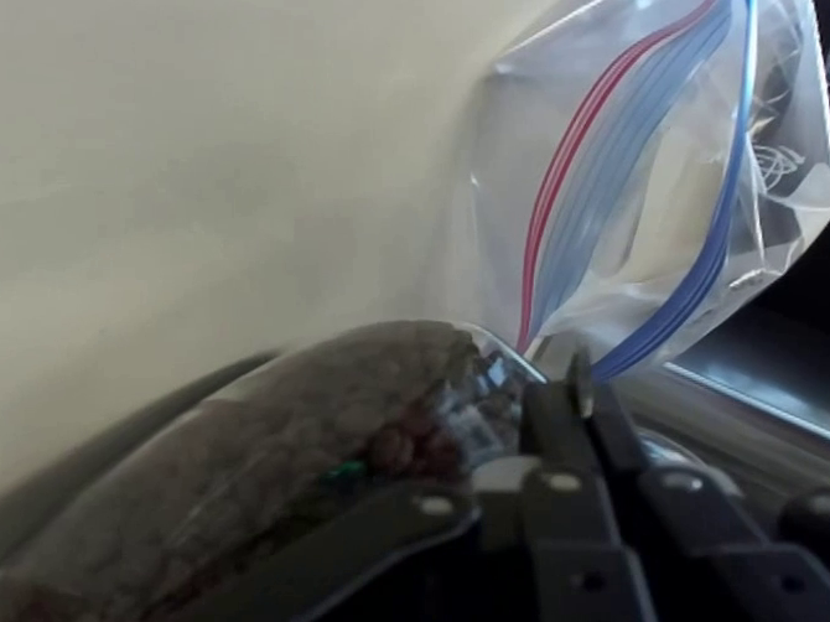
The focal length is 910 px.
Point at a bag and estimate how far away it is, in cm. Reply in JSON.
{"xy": [654, 190], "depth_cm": 31.7}
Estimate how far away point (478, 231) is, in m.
0.361
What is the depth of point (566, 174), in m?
0.313
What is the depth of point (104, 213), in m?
0.213
